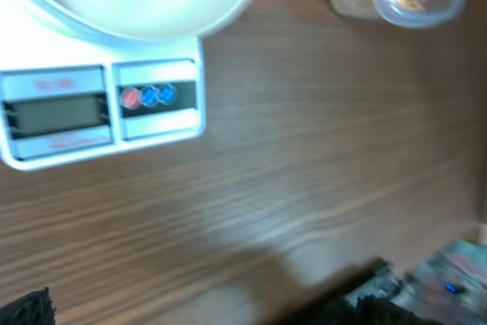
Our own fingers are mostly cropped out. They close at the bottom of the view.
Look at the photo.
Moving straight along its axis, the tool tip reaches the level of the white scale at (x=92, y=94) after 16.7 cm.
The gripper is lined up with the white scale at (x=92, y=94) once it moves 8.3 cm to the left and 2.9 cm up.
